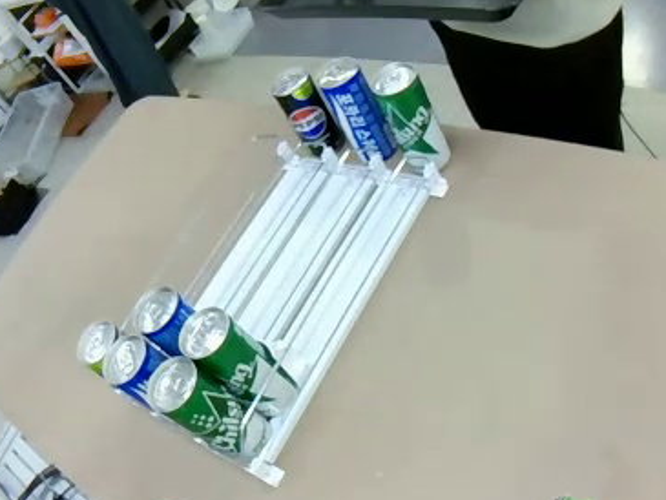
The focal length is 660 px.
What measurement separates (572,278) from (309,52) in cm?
235.1

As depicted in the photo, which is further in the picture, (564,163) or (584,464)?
(564,163)

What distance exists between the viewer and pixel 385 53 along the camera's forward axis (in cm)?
253.4

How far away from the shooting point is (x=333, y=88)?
2.411 ft

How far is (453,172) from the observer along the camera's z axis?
75.1 centimetres

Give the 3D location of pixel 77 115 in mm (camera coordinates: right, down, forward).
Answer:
(-1320, -705, 3228)

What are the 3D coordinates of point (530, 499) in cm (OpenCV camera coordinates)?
(16.1, 20.4, 50.3)

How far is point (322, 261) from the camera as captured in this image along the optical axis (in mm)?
751

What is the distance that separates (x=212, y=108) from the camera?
1.068m

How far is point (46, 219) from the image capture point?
3.652 ft

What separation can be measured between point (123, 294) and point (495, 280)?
0.514 metres

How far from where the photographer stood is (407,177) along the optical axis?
0.767 metres

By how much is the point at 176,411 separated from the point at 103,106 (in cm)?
298.8

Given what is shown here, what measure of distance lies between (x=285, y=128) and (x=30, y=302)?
0.488 metres

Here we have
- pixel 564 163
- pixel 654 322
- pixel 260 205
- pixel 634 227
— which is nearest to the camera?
pixel 654 322

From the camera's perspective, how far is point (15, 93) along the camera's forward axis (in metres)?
3.741

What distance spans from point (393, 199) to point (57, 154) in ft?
9.379

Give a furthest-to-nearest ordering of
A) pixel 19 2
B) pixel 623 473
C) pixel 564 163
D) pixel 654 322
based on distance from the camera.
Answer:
pixel 19 2 > pixel 564 163 > pixel 654 322 > pixel 623 473

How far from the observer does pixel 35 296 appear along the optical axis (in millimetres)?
989

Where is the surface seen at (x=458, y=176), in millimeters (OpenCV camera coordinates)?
(142, -85, 745)

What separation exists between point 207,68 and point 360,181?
2.496 metres

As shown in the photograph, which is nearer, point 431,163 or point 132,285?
point 431,163

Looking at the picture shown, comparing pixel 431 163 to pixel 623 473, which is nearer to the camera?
pixel 623 473
